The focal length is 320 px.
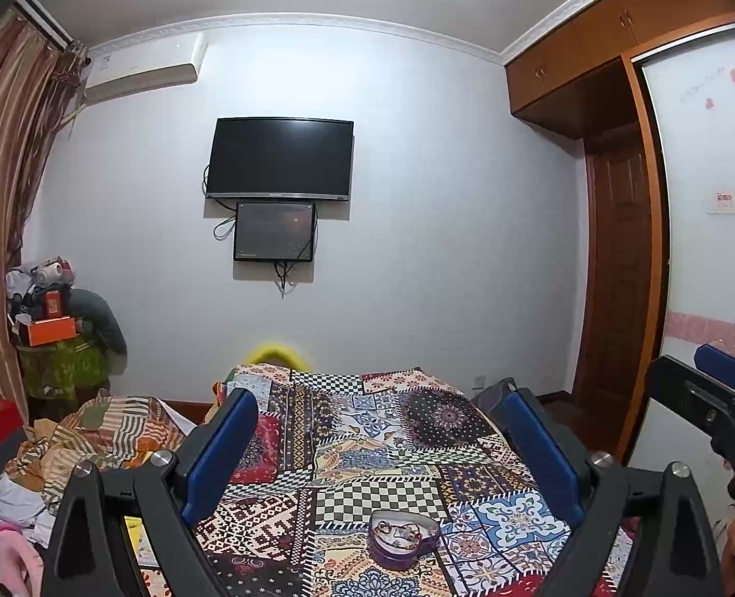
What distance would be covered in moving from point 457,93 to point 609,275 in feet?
5.128

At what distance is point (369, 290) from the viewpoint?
168.2 centimetres

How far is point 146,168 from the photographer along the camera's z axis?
4.427ft

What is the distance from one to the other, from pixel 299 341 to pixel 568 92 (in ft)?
6.834

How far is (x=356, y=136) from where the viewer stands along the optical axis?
5.174 ft

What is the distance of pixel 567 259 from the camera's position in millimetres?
1944

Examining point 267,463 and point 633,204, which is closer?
point 267,463

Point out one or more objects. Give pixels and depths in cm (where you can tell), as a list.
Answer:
- purple heart-shaped tin [402, 537]: 33.2 cm
- TV [281, 158]: 144.2 cm
- cluttered stand [59, 353]
- patchwork bed cover [381, 436]

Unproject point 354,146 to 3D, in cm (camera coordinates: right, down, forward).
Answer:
(-7.6, -82.0, 158.3)

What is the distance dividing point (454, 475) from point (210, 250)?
4.885 feet

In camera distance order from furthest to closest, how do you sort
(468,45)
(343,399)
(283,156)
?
(468,45)
(283,156)
(343,399)

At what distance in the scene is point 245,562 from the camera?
0.277 metres

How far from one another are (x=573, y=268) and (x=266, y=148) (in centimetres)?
213.4

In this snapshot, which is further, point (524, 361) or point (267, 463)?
point (524, 361)

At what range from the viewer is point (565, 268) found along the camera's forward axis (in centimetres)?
194.6

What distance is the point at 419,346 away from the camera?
1.778 meters

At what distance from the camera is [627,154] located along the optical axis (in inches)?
56.00

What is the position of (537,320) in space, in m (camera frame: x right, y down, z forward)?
(1.148, 0.143, 1.938)
